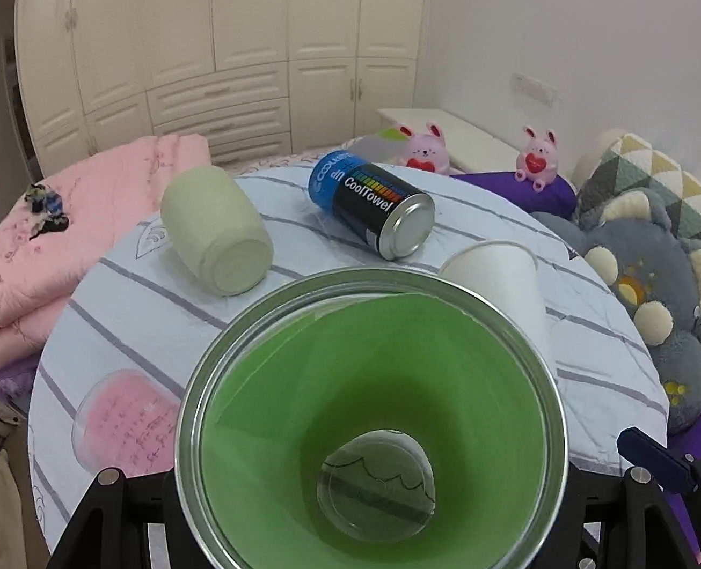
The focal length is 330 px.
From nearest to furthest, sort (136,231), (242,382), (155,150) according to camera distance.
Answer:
(242,382)
(136,231)
(155,150)

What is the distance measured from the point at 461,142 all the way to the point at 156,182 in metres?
1.141

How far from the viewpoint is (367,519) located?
13.5 cm

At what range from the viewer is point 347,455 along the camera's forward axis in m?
0.162

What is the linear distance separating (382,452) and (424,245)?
190 millimetres

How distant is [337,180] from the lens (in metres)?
0.281

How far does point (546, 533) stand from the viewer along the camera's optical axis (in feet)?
0.133

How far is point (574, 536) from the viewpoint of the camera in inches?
1.60

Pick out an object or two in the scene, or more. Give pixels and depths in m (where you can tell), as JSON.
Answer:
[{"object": "pale green mug", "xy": [216, 229], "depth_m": 0.217}, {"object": "clear green-lined cup", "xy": [371, 449]}]

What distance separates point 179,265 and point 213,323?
8.4 centimetres

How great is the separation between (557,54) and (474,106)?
0.574 meters

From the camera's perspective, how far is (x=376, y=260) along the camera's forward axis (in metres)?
0.281

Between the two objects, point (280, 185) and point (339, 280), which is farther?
point (280, 185)

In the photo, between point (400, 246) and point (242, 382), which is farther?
point (400, 246)

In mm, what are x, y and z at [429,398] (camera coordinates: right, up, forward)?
(22, -32, 89)

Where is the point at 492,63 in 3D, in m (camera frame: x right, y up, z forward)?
(0.624, 1.036, 1.168)

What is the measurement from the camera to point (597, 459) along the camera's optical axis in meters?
0.145

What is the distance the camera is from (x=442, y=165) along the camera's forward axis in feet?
2.020
